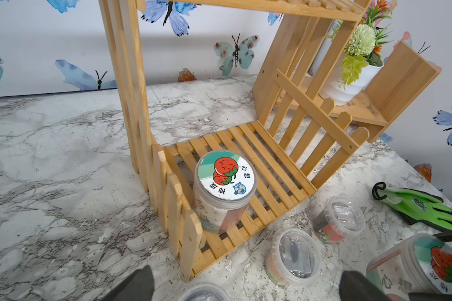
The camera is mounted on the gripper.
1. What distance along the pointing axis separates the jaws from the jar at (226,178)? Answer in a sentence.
The fingertips would draw level with the jar at (226,178) after a forward move of 16.2 centimeters.
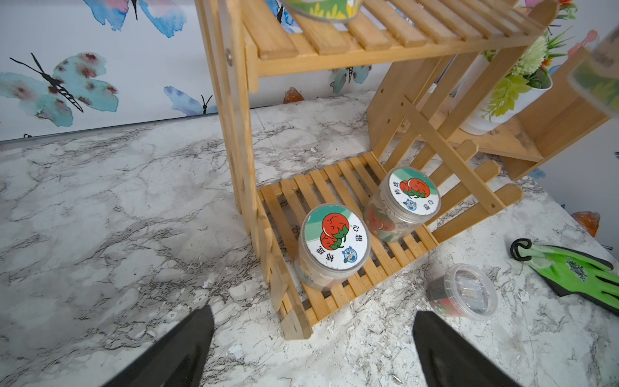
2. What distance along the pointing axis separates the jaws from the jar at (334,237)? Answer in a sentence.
The fingertips would draw level with the jar at (334,237) after a forward move of 14.0 centimeters.
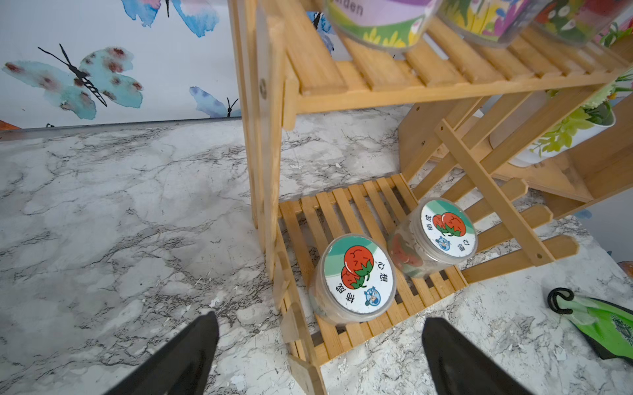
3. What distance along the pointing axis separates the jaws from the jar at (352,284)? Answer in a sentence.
The fingertips would draw level with the jar at (352,284) after a forward move of 10.1 centimeters.
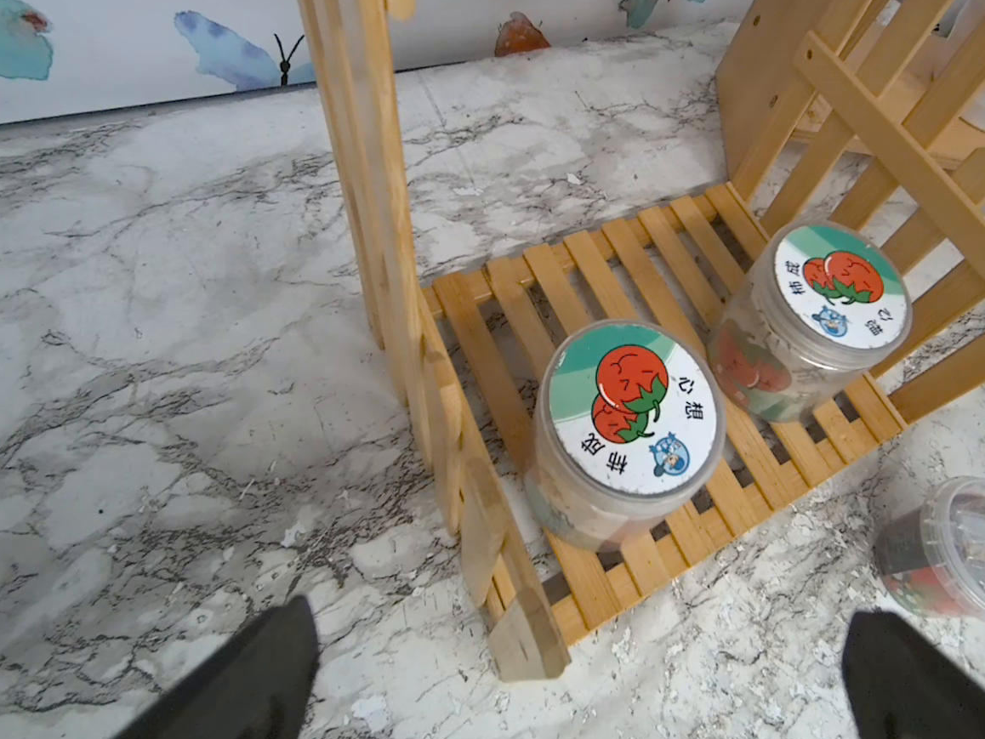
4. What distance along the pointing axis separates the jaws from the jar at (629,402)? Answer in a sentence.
The fingertips would draw level with the jar at (629,402) after a forward move of 14.2 centimeters.
